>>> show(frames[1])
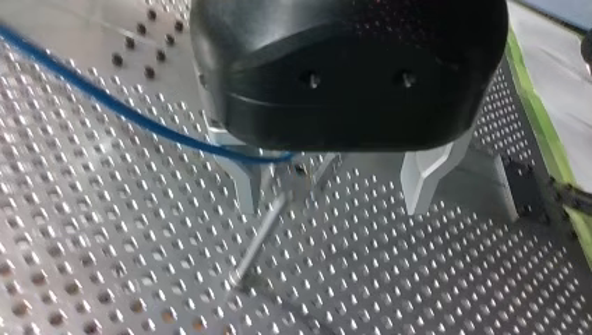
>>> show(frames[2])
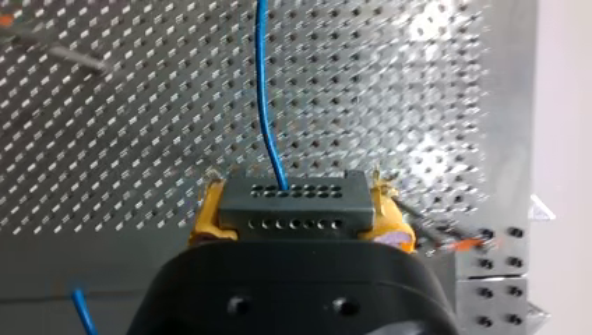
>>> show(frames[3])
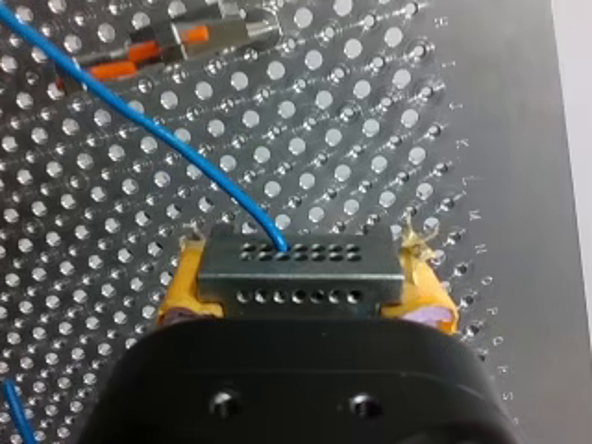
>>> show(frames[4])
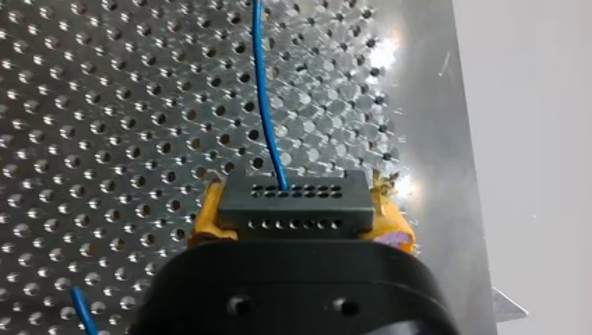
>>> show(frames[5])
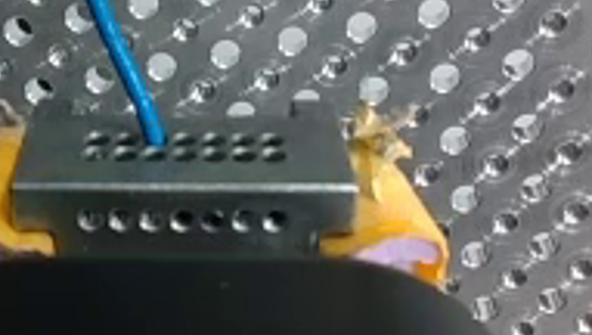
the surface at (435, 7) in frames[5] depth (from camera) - 26.3 centimeters.
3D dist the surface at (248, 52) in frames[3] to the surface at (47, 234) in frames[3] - 16.7 centimeters.
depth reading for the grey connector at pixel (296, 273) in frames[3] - 11.7 centimeters.
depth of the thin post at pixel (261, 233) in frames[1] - 26.8 centimeters.
